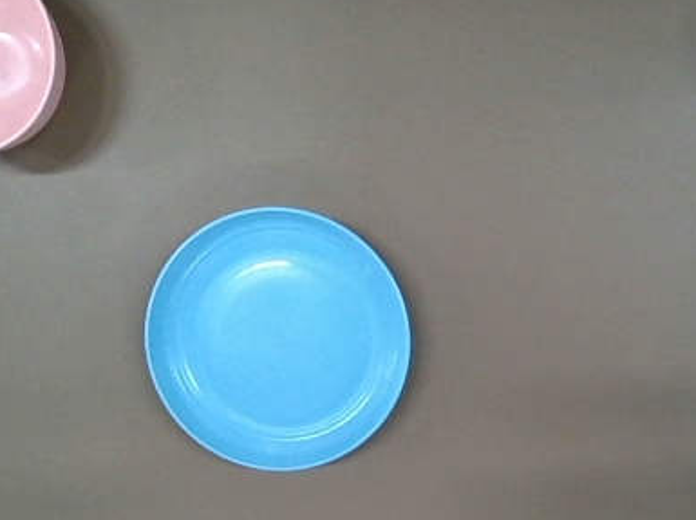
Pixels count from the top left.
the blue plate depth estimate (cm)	53.8
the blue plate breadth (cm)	20.3
